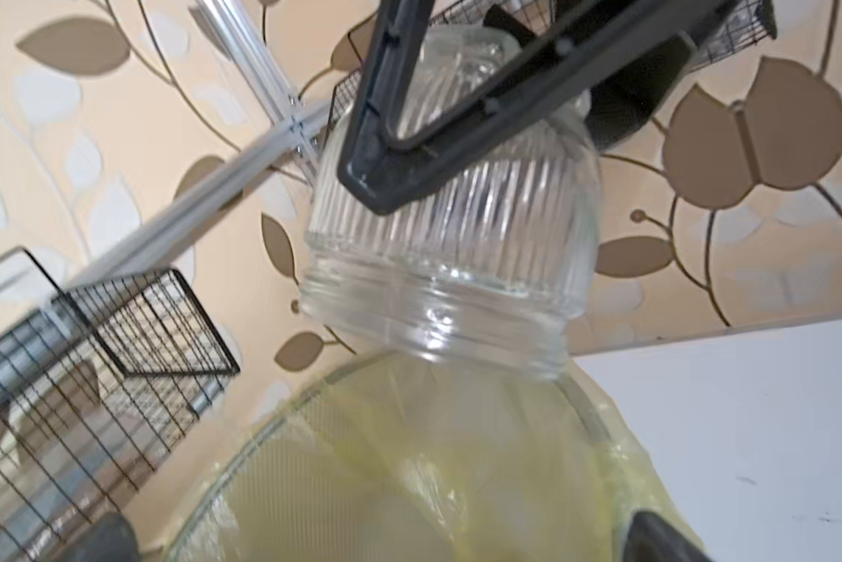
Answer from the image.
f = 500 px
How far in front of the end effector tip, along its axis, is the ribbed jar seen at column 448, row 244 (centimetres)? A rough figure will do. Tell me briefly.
About 5 cm.
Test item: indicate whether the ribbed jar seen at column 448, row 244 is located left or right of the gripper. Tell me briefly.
I'm going with right.
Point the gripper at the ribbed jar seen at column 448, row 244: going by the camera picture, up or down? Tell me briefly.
The gripper should go up.
